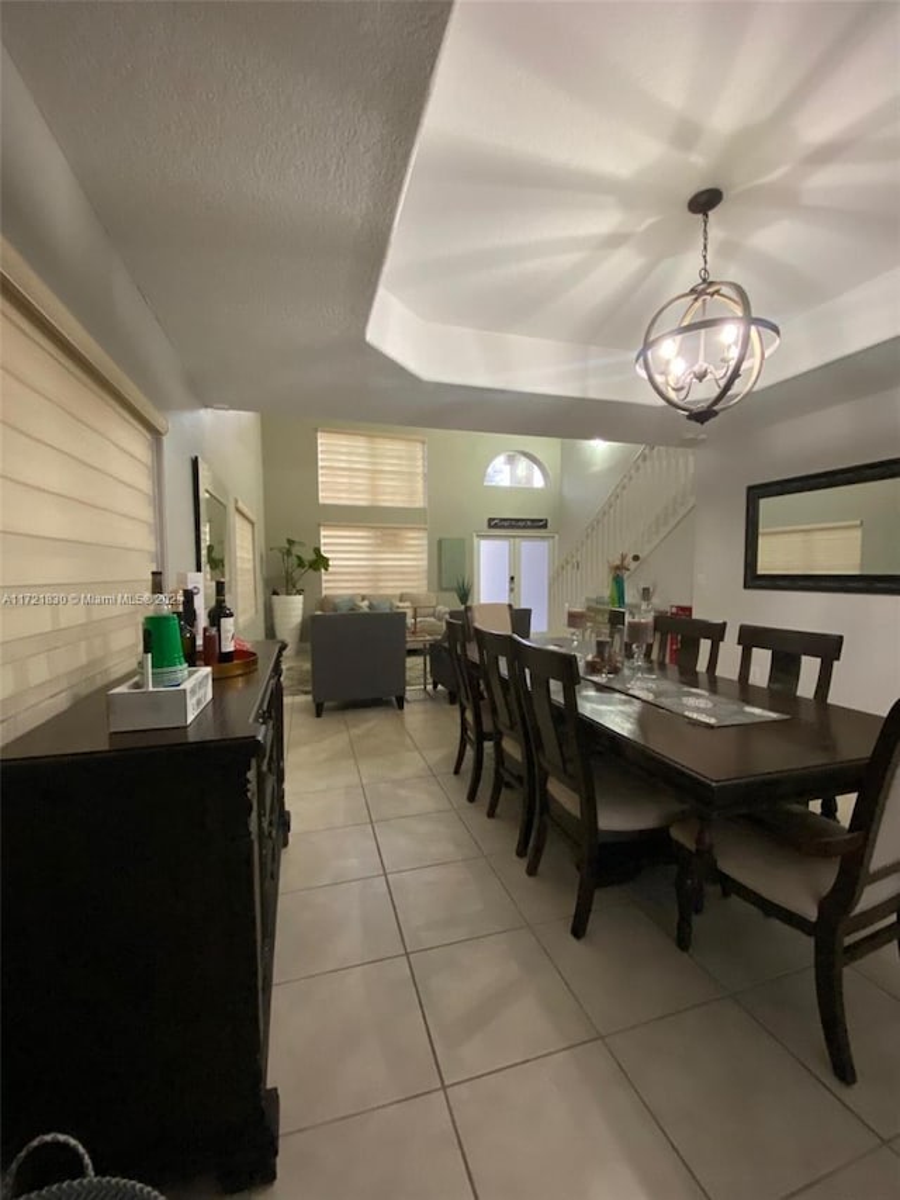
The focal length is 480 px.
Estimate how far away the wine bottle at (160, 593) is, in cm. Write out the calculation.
Edges: (159, 570), (161, 615)
True span ≈ 16.8 cm
Apparent span = √((161 - 159)² + (615 - 570)²) = 45 px
Distance = focal length × true span / apparent span = 480 × 16.8 / 45 = 179.2 cm
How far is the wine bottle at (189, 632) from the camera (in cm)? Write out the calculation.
Edges: (188, 588), (188, 664)
True span ≈ 23.4 cm
Apparent span = 664 - 588 = 76 px
Distance = focal length × true span / apparent span = 480 × 23.4 / 76 = 147.8 cm
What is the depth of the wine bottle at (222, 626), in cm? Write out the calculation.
Edges: (217, 580), (225, 662)
True span ≈ 26.4 cm
Apparent span = √((225 - 217)² + (662 - 580)²) = 82 px
Distance = focal length × true span / apparent span = 480 × 26.4 / 82 = 154.5 cm
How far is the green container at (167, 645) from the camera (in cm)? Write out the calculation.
Edges: (164, 612), (164, 670)
True span ≈ 12.8 cm
Apparent span = 670 - 612 = 58 px
Distance = focal length × true span / apparent span = 480 × 12.8 / 58 = 105.9 cm
